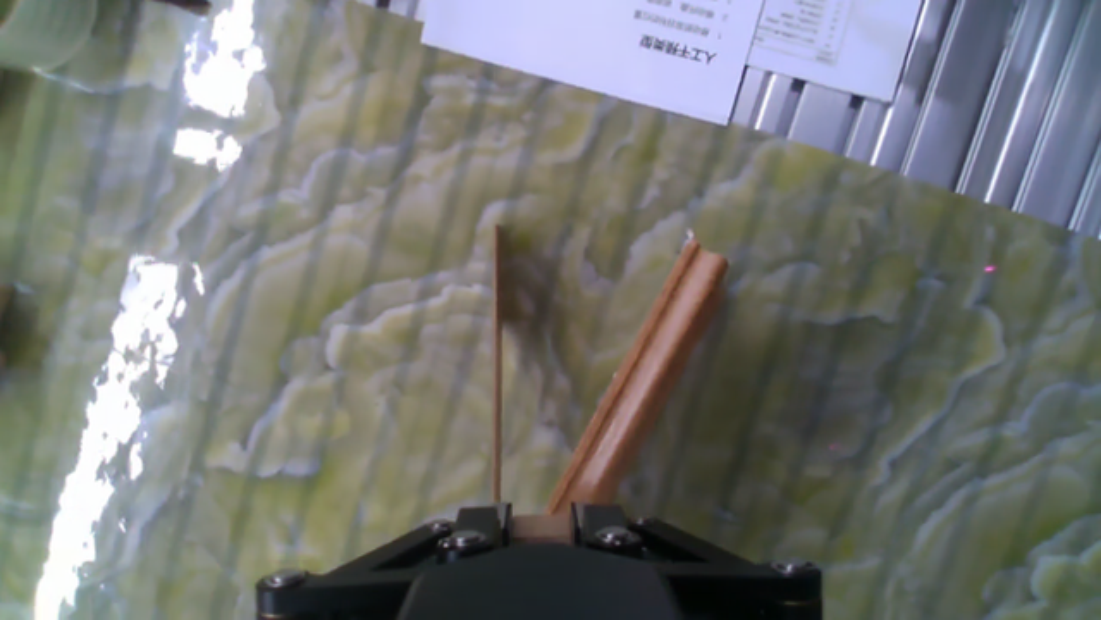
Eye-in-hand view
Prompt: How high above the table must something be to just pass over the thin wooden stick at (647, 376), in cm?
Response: 26 cm

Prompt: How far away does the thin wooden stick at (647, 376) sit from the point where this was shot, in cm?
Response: 28 cm

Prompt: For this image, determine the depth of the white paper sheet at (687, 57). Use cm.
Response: 51 cm

